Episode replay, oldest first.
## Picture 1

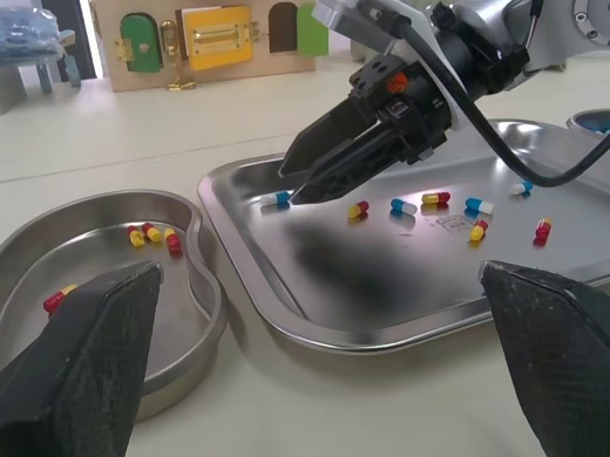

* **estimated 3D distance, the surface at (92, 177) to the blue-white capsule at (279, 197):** 16.6 centimetres
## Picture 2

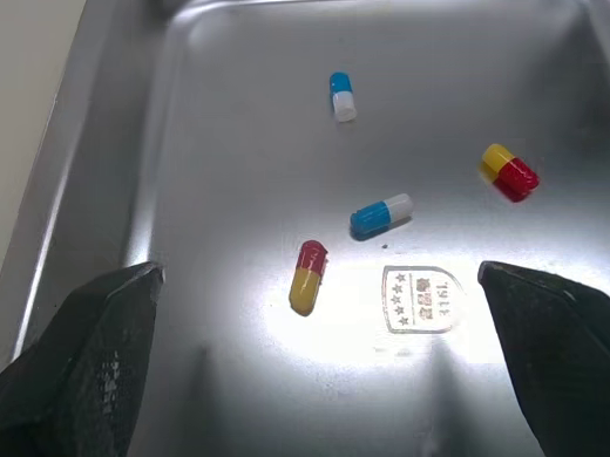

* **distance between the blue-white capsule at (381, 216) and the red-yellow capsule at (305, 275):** 2.8 centimetres
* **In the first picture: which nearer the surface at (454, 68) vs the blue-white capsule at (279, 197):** the surface at (454, 68)
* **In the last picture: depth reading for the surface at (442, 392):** 12.1 centimetres
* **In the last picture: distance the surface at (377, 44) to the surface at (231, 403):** 13.9 centimetres
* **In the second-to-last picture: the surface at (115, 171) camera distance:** 38.5 centimetres
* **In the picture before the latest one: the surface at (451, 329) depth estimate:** 18.0 centimetres
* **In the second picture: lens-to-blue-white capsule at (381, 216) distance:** 13.5 centimetres
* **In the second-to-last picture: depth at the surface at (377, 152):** 25.6 centimetres
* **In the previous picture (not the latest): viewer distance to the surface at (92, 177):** 37.5 centimetres
